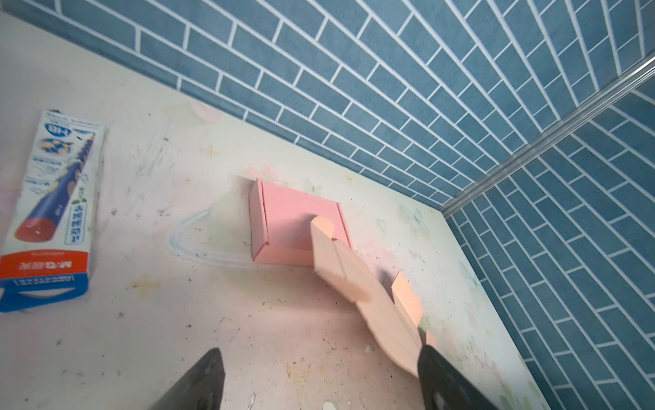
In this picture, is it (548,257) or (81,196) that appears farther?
(548,257)

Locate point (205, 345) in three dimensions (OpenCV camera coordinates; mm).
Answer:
(-112, 113, 228)

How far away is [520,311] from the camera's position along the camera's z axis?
66.5 cm

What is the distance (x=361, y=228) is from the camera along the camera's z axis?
19.49 inches

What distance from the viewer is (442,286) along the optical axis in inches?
22.08

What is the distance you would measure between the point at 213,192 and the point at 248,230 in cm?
7.2

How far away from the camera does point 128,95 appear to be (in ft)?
1.116

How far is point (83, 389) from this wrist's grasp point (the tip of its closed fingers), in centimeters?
20.2

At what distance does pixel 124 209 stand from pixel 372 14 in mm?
468

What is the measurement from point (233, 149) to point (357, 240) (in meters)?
0.281

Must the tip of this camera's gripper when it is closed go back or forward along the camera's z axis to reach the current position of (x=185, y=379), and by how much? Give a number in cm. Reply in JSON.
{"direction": "back", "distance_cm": 1.8}

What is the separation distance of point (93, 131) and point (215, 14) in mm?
251

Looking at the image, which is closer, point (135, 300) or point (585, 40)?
point (135, 300)

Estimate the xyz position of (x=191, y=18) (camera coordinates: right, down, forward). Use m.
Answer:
(-0.201, -0.303, 0.364)

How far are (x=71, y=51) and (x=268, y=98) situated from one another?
0.286 m

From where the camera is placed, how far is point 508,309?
0.688 metres

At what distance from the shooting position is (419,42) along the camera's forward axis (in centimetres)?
44.2

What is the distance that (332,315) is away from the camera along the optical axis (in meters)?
0.334

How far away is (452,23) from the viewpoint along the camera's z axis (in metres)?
0.428

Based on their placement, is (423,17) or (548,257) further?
(548,257)

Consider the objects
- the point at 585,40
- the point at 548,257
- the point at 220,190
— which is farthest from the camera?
the point at 548,257

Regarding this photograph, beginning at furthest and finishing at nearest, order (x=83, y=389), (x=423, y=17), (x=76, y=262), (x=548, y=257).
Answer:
(x=548, y=257), (x=423, y=17), (x=76, y=262), (x=83, y=389)

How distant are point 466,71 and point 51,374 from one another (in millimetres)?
742

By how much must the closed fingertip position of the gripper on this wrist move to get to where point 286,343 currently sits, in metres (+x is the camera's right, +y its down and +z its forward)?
(-0.037, 0.082, 0.181)

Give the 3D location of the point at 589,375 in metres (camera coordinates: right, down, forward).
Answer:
(0.640, 0.329, 0.538)

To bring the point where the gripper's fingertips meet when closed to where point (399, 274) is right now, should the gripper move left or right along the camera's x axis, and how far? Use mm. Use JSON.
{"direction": "right", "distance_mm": 165}

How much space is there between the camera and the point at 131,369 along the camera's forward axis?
0.191m
